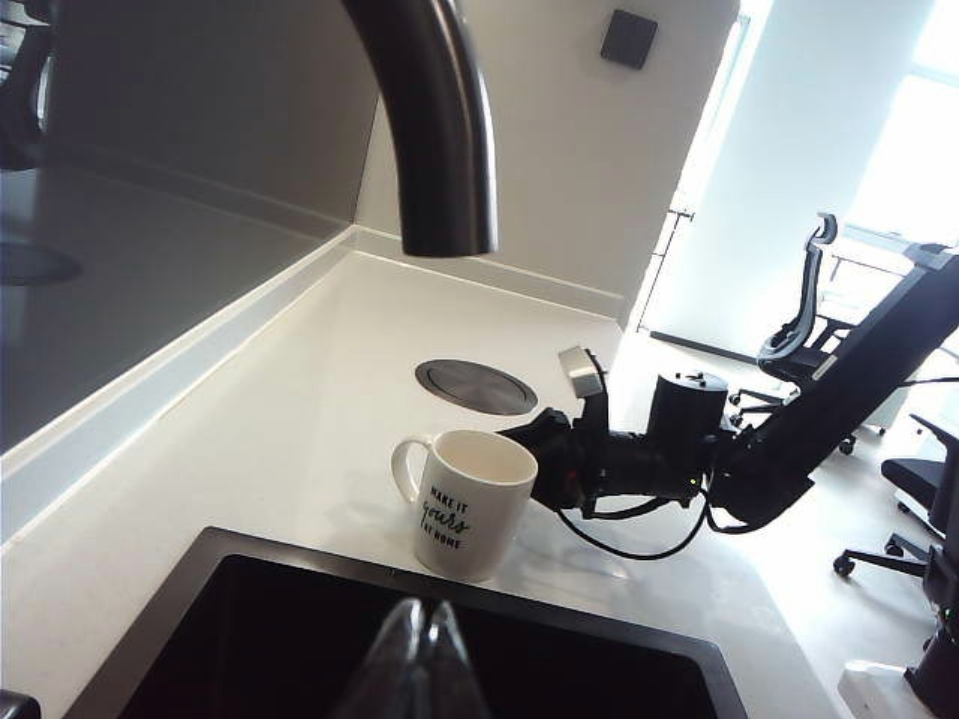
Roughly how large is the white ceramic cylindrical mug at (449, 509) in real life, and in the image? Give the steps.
Actual size ~ 11.3 cm
Opposite edges: (430, 567), (475, 432)
Size in pixels = sqrt((475 - 430)**2 + (567 - 432)**2) = 142 px
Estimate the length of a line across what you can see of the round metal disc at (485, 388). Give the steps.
Actual size ~ 16.3 cm
Opposite edges: (417, 369), (535, 403)
Size in pixels = sqrt((535 - 417)**2 + (403 - 369)**2) = 123 px
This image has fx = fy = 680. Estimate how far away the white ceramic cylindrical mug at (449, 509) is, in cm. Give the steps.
Distance = focal length * actual size / size in pixels = 680 * 11.3 / 142 = 54.1 cm
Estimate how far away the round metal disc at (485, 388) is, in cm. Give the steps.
Distance = focal length * actual size / size in pixels = 680 * 16.3 / 123 = 90.1 cm
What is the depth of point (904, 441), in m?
3.713
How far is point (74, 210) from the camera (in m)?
0.452
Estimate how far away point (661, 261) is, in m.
4.302
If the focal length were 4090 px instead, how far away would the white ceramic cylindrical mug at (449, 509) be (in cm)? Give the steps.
Distance = focal length * actual size / size in pixels = 4090 * 11.3 / 142 = 325.5 cm
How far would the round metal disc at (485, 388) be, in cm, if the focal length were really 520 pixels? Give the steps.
Distance = focal length * actual size / size in pixels = 520 * 16.3 / 123 = 68.9 cm
